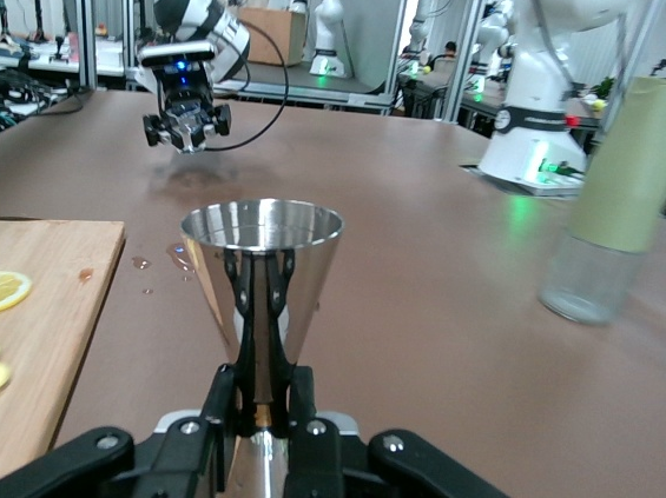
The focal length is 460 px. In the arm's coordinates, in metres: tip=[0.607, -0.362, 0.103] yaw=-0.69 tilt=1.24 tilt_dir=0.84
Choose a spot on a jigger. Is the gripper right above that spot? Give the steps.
Jigger: at (262, 274)
Where the gripper would land: below the image
Gap right in the image ≈ -0.004 m
Gap up in the image ≈ -0.019 m (measured parallel to the ground, though from here the point appears above the landing spot)
Image right, in the arm's axes = (cos(yaw), sin(yaw)) = (cos(-0.69), sin(-0.69)) = (0.771, -0.637)
Image up, in the arm's axes = (-sin(yaw), cos(yaw)) = (0.637, 0.771)
Move = gap right × image right + gap up × image up = -0.004 × (0.771, -0.637) + (-0.019) × (0.637, 0.771) = (-0.015, -0.012) m
Goal = tip + move = (0.607, -0.362) + (-0.015, -0.012) = (0.592, -0.374) m
Length of the move = √((-0.015)² + (-0.012)²) = 0.019 m
Lined up (within 0.02 m)? 0.019 < 0.02, so yes
